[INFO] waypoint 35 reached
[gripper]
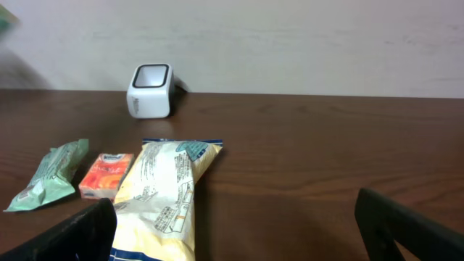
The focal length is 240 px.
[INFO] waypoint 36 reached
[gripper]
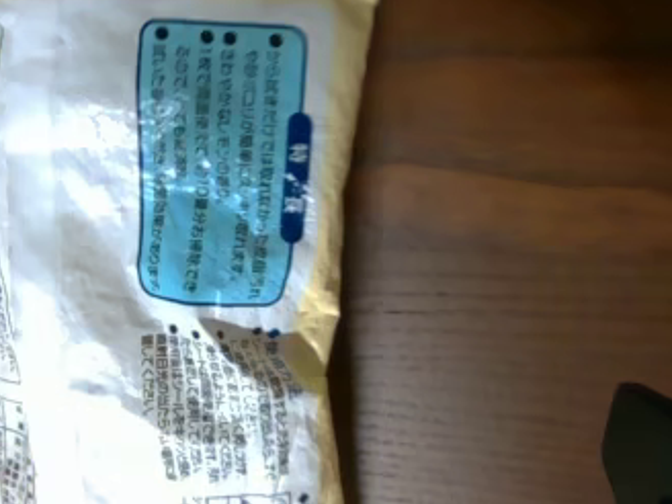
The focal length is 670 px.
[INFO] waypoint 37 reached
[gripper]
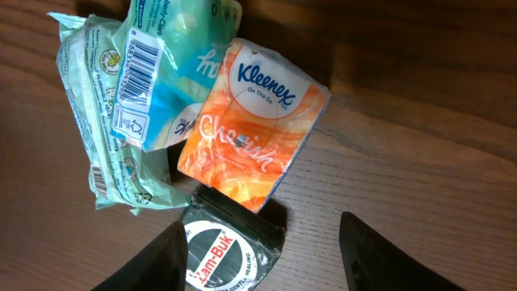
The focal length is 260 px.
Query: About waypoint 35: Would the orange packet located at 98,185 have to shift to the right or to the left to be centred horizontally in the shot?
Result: right
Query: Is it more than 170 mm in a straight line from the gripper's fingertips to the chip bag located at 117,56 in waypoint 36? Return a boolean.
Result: False
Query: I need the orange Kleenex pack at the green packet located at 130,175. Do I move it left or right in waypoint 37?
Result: left
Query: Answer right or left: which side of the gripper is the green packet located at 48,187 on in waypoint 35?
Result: left
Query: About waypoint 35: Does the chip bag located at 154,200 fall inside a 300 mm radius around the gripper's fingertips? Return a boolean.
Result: True
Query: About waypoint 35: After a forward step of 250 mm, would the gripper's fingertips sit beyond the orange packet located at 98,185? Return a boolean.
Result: True
